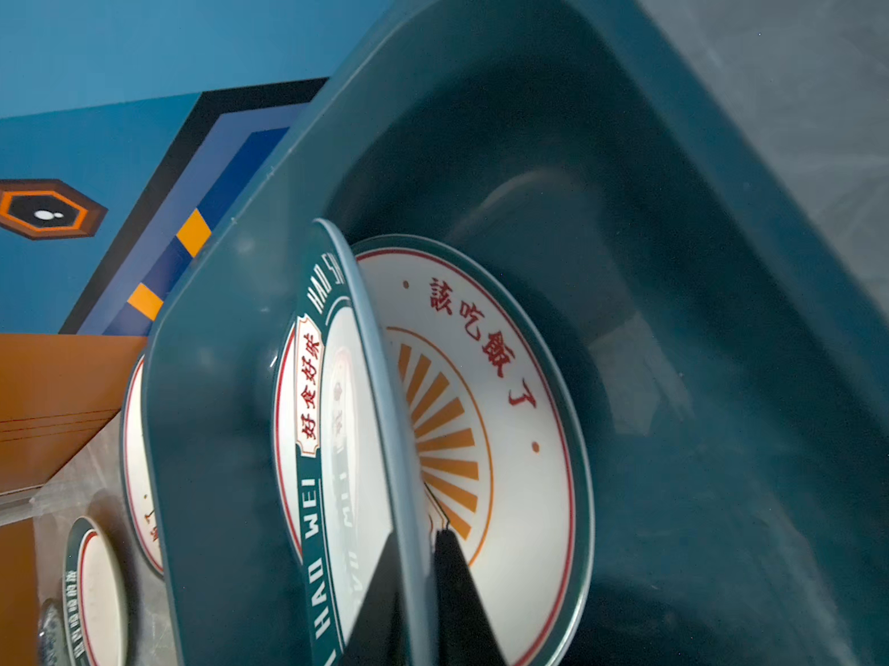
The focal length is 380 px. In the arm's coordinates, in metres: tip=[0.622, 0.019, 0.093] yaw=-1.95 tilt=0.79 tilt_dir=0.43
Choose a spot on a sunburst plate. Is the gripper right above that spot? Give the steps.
Sunburst plate: pixel (508, 414)
Going straight down, the gripper lands at: (502, 486)
Error right in the picture ≈ 0.003 m
Error up in the picture ≈ 0.025 m
Picture right, in the arm's axes = (cos(yaw), sin(yaw)) = (cos(-1.95), sin(-1.95)) = (-0.370, -0.929)
Picture up, in the arm's axes = (-sin(yaw), cos(yaw)) = (0.929, -0.370)
Move = error right × picture right + error up × picture up = 0.003 × (-0.370, -0.929) + 0.025 × (0.929, -0.370) = (0.022, -0.012) m
Goal = tip + move = (0.622, 0.019) + (0.022, -0.012) = (0.644, 0.007) m
Distance to move = √(0.022² + (-0.012)²) = 0.025 m
Lined up (within 0.02 m)? 0.025 ≥ 0.02, so no
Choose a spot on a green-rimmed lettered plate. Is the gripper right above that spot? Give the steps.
Green-rimmed lettered plate: pixel (342, 414)
Going straight down, the gripper lands at: (502, 486)
Error right in the picture ≈ -0.057 m
Error up in the picture ≈ 0.022 m
Picture right, in the arm's axes = (cos(yaw), sin(yaw)) = (cos(-1.95), sin(-1.95)) = (-0.370, -0.929)
Picture up, in the arm's axes = (-sin(yaw), cos(yaw)) = (0.929, -0.370)
Move = error right × picture right + error up × picture up = -0.057 × (-0.370, -0.929) + 0.022 × (0.929, -0.370) = (0.042, 0.045) m
Goal = tip + move = (0.622, 0.019) + (0.042, 0.045) = (0.664, 0.064) m
Distance to move = √(0.042² + 0.045²) = 0.062 m
Lined up (within 0.02 m)? 0.062 ≥ 0.02, so no
